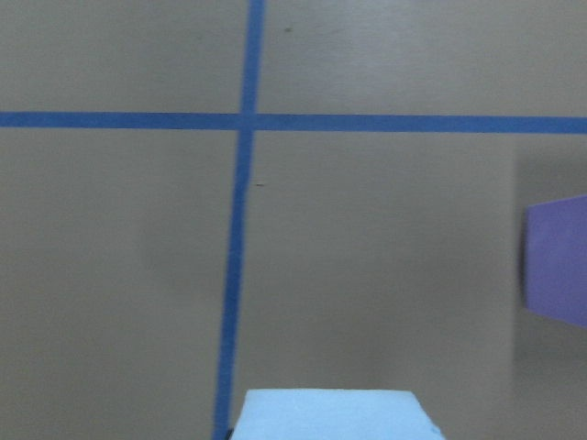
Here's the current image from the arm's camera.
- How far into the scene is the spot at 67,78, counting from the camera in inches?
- Roughly 10.3 inches
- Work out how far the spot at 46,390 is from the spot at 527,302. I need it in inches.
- Roughly 11.2 inches
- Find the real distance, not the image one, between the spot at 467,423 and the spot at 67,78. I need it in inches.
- Roughly 12.4 inches
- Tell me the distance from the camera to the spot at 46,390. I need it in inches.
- Roughly 9.9 inches
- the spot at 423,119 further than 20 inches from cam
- No
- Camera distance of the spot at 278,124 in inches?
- Roughly 10.0 inches
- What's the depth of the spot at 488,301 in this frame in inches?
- Roughly 9.5 inches
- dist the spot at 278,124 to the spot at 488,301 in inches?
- Roughly 6.3 inches
